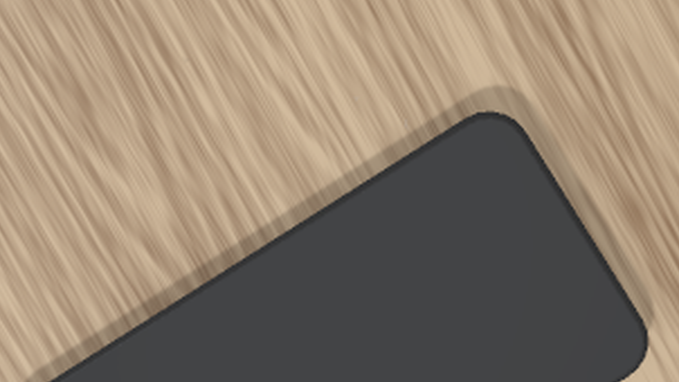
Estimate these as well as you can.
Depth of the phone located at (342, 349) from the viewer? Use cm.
26 centimetres.

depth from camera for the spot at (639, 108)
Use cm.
25 centimetres.

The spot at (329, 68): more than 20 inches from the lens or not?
Nope.

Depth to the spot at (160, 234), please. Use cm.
27 centimetres.

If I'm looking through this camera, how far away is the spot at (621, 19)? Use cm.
25 centimetres.

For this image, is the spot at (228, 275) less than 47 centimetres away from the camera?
Yep.

